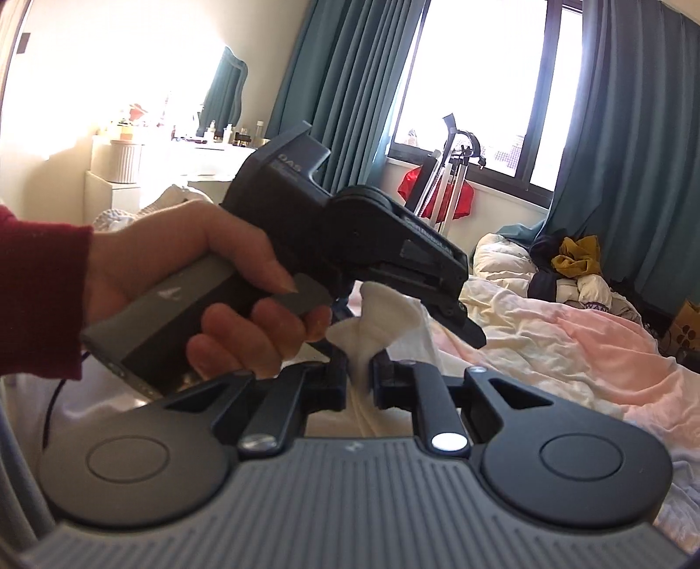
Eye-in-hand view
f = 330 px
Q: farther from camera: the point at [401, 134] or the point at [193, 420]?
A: The point at [401, 134] lies farther out.
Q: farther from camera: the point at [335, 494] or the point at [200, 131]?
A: The point at [200, 131] lies farther out.
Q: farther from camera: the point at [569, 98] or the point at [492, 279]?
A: The point at [569, 98] lies farther out.
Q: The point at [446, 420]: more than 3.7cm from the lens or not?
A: yes
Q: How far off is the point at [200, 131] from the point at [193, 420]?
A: Around 193.6cm.
